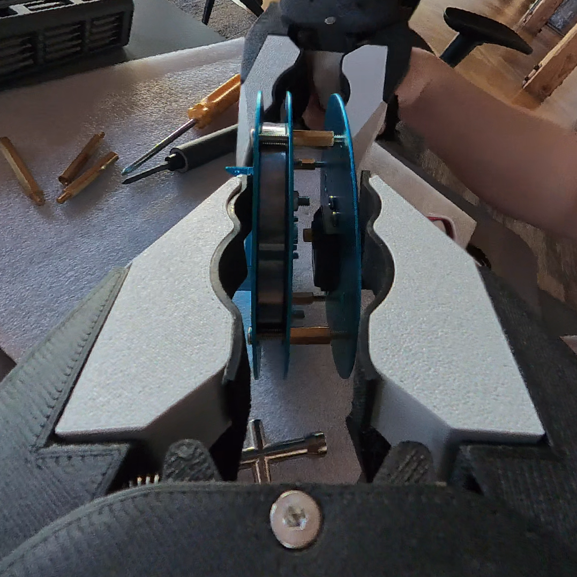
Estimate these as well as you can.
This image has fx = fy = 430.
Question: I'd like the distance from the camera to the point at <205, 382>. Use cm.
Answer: About 7.4 cm from the camera.

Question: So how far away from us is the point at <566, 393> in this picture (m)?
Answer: The depth is 0.069 m.

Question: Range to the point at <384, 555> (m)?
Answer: Roughly 0.052 m.

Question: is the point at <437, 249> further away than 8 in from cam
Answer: No.

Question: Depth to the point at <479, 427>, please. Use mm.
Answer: It's 66 mm away.

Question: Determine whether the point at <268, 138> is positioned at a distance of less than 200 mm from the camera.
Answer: Yes.

